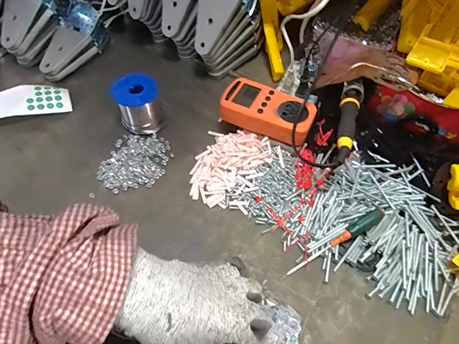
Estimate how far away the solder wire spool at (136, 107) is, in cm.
45.6
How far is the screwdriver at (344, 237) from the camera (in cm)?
36.6
